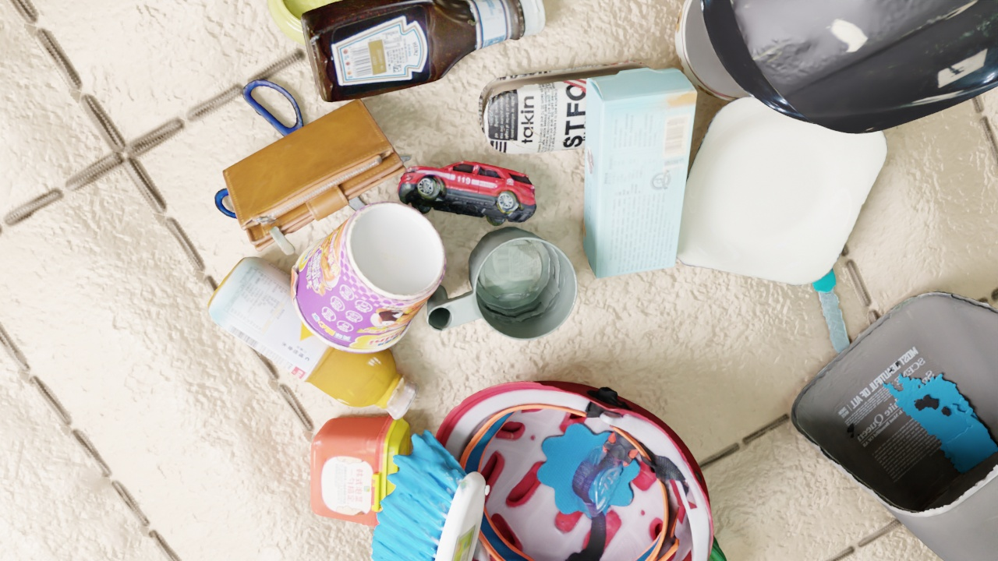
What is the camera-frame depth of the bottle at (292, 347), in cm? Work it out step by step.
Edge pixels: (221, 281), (410, 406)
Real size across the view ≈ 19.6 cm
Apparent size = √((410 - 221)² + (406 - 281)²) = 227 px
Focal length ≈ 720 px
Depth = focal length · real size / apparent size = 720 · 19.6 / 227 = 62.2 cm
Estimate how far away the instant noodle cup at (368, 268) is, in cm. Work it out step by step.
Edge pixels: (307, 329), (434, 228)
Real size across the view ≈ 13.2 cm
Apparent size = √((434 - 307)² + (329 - 228)²) = 162 px
Depth = focal length · real size / apparent size = 720 · 13.2 / 162 = 58.7 cm
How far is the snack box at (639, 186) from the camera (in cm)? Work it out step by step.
Edge pixels: (642, 68), (638, 272)
Real size across the view ≈ 17.2 cm
Apparent size = √((642 - 638)² + (272 - 68)²) = 204 px
Depth = focal length · real size / apparent size = 720 · 17.2 / 204 = 60.7 cm
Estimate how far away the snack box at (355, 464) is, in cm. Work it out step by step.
Edge pixels: (363, 415), (363, 525)
Real size across the view ≈ 9.9 cm
Apparent size = 525 - 415 = 110 px
Depth = focal length · real size / apparent size = 720 · 9.9 / 110 = 64.8 cm
